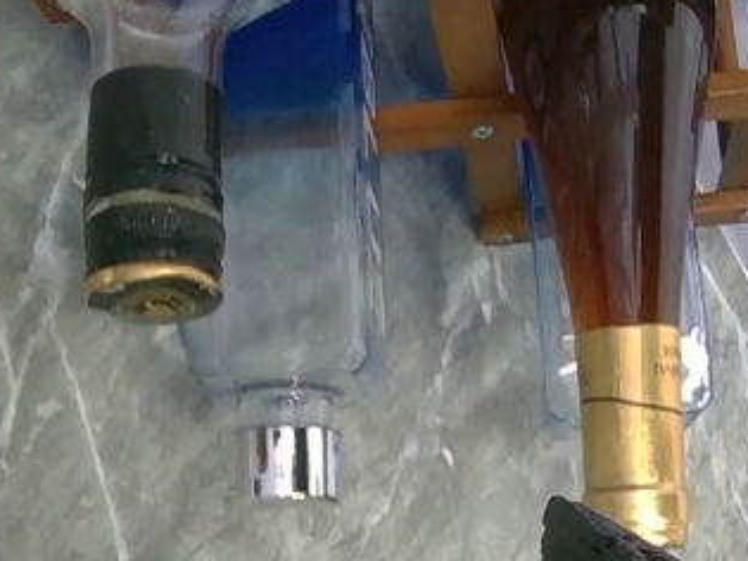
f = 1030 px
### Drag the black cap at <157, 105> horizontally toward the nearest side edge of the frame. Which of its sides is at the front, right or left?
left

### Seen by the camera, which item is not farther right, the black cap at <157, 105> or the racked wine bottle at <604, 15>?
the black cap

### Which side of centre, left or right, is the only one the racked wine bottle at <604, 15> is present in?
right

